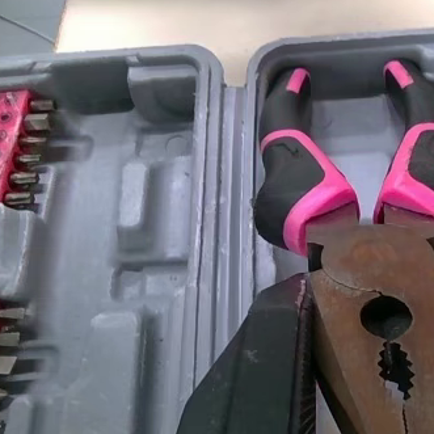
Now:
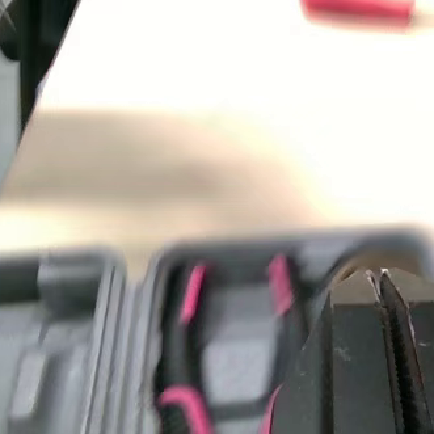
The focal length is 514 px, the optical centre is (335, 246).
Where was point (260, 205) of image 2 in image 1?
[366, 2]
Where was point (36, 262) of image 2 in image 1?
[124, 64]
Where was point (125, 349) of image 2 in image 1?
[230, 159]
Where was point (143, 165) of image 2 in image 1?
out of view
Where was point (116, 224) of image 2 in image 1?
[202, 25]
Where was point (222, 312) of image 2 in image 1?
[331, 123]
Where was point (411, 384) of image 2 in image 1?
on the gripper
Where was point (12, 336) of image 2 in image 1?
[108, 146]
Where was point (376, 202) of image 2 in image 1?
out of view
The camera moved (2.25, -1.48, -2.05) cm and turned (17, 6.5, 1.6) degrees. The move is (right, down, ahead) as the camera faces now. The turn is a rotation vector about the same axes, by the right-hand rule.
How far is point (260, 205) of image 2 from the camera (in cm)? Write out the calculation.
Match in image 1: (366, 2)
Lens distortion: small
Corrected for the turn = (366, 2) rotated by (-17, -6.5, -1.6) degrees = (303, 170)
Parallax in x = 303 - 260 = 43 px
Pixels from centre = 303 - 335 = -32 px
Depth = (focal length * move right - pixels from centre * move ahead) / parallax = (514 * 2.25 - (-32) * (-2.05)) / 43 = (1156.5 - 65.6) / 43 = 1090.9 / 43 = 25.4 cm
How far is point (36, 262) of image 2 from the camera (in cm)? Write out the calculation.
Match in image 1: (124, 64)
Lens distortion: too large to triangulate
Estimated depth: about 20.0 cm
